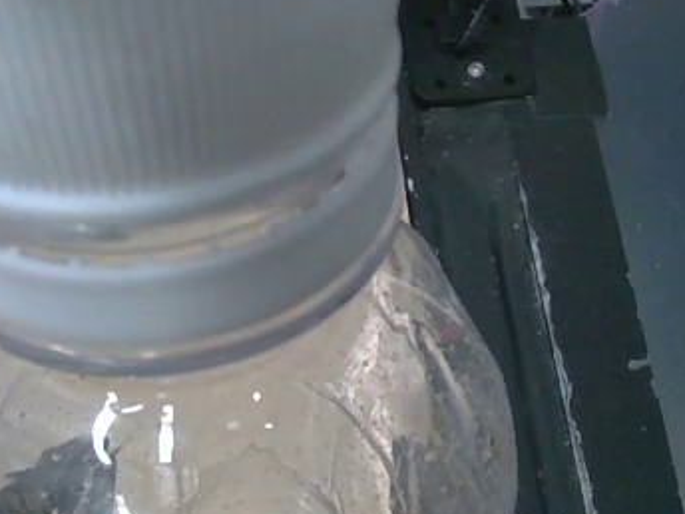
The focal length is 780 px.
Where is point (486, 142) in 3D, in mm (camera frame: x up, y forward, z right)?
(63, 444, 79)

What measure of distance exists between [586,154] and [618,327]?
100 mm

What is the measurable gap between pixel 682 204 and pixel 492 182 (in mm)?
107

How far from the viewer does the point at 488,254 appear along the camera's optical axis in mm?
421

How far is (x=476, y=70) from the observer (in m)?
0.46

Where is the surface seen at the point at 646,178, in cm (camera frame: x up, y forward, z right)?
(4.3, 44.7, 16.8)

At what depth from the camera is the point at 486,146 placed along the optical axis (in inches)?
17.44

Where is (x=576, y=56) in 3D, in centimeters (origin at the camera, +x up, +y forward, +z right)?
(11.5, 47.0, 13.5)

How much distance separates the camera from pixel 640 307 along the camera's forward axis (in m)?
0.42

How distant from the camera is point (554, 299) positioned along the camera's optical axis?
0.41 metres

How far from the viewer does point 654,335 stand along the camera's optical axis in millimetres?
415

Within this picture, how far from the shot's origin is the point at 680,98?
469 millimetres

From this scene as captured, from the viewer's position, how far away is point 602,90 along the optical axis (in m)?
0.46

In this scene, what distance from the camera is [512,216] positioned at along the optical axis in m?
0.43
